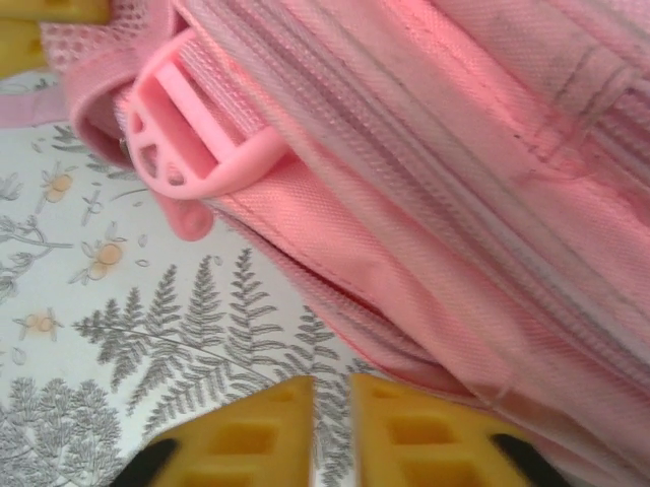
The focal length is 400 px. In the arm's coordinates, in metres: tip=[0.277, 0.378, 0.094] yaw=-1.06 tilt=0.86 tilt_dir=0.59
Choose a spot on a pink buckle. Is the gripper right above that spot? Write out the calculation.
Pink buckle: pixel (193, 152)
Spot straight below the gripper: (350, 404)
Offset right in the image ≈ -0.026 m
Offset up in the image ≈ 0.046 m
Image right, in the arm's axes = (cos(yaw), sin(yaw)) = (cos(-1.06), sin(-1.06)) = (0.489, -0.872)
Image up, in the arm's axes = (-sin(yaw), cos(yaw)) = (0.872, 0.489)
Move = offset right × image right + offset up × image up = -0.026 × (0.489, -0.872) + 0.046 × (0.872, 0.489) = (0.027, 0.045) m
New position = tip + move = (0.277, 0.378) + (0.027, 0.045) = (0.304, 0.423) m
Length of the move = √(0.027² + 0.045²) = 0.052 m
Lined up (within 0.02 m)? 0.052 ≥ 0.02, so no
